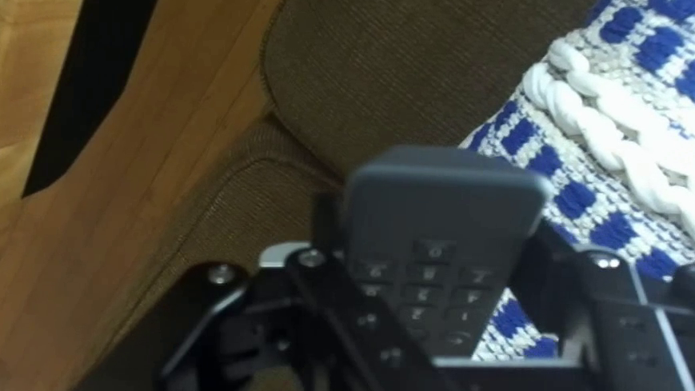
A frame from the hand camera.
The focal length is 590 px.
Operator: Work out how far the blue-and-white pillow at <673, 121> is from the camera's viewpoint.
[A] 255 mm
[B] 401 mm
Robot: A
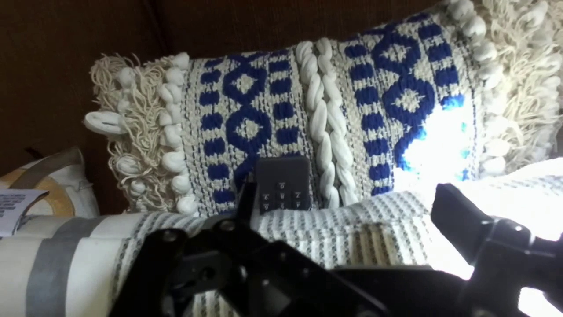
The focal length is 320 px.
Operator: Work out how far the grey-and-white striped pillow at <96, 260> is from the camera's viewpoint.
[A] 50 mm
[B] 96 mm
[C] 348 mm
[D] 183 mm
Robot: D
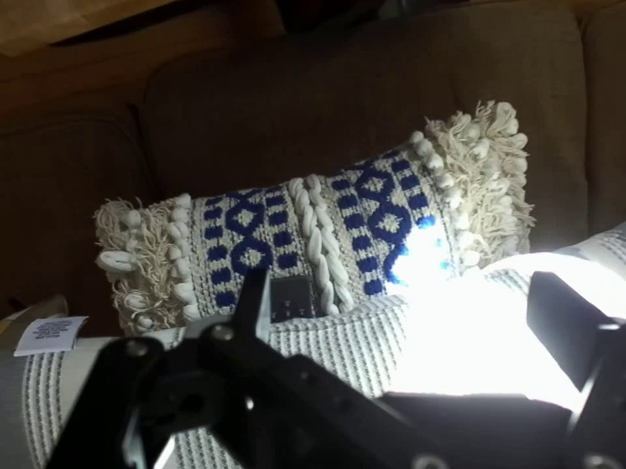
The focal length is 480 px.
Operator: Work out how far the dark rectangular remote at <291, 298> is from the camera's viewpoint.
[A] 224 mm
[B] 435 mm
Robot: B
